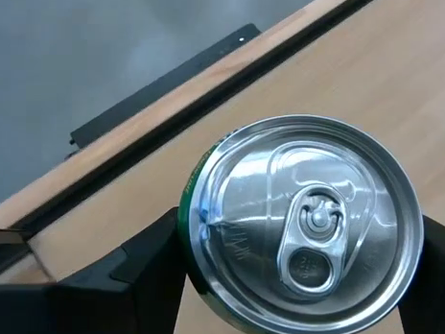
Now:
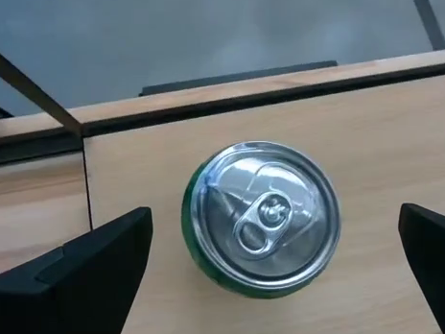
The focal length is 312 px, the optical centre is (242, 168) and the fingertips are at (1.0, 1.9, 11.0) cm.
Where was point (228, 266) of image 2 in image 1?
[291, 322]
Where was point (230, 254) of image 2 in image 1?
[286, 305]
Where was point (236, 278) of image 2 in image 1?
out of view
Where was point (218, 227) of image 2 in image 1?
[252, 276]
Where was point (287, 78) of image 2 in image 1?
[224, 64]
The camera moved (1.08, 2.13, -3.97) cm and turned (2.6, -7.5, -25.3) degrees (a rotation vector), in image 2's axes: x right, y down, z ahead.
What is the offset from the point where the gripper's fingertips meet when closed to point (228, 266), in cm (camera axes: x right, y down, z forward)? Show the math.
In image 1: (291, 322)
Lens distortion: small
With the camera's turn undone = (291, 322) rotated by (-2.6, 7.5, 25.3) degrees = (257, 358)
Shift in y = 358 - 266 = 92 px
Pixels from centre = 358 - 168 = 190 px
Depth = (focal length * move down - pixels from centre * move ahead) / shift = (312 * 2.13 - 190 * (-3.97)) / 92 = (664.56 - (-754.3)) / 92 = 1418.86 / 92 = 15.4 cm
Right of the camera = (x - centre x) * depth / focal length = (228 - 242) * 15.4 / 312 = -0.7 cm
Down from the camera = (y - centre y) * depth / focal length = (266 - 168) * 15.4 / 312 = 4.8 cm
Offset = (right, down, depth) - fingertips = (-0.7, 4.8, 15.4) - (1.0, 1.9, 11.0) = (-1.7, 2.9, 4.4) cm
Between the fingers? no
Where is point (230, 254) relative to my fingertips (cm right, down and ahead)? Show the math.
In image 1: (286, 305)
Lens distortion: small
With the camera's turn undone = (286, 305) rotated by (-2.6, 7.5, 25.3) degrees = (260, 339)
Shift in y = 339 - 254 = 85 px
Pixels from centre = 339 - 168 = 171 px
Depth = (focal length * move down - pixels from centre * move ahead) / shift = (312 * 2.13 - 171 * (-3.97)) / 85 = (664.56 - (-678.87)) / 85 = 1343.43 / 85 = 15.8 cm
Right of the camera = (x - centre x) * depth / focal length = (230 - 242) * 15.8 / 312 = -0.6 cm
Down from the camera = (y - centre y) * depth / focal length = (254 - 168) * 15.8 / 312 = 4.4 cm
Offset = (right, down, depth) - fingertips = (-0.6, 4.4, 15.8) - (1.0, 1.9, 11.0) = (-1.6, 2.5, 4.8) cm
Between the fingers? no
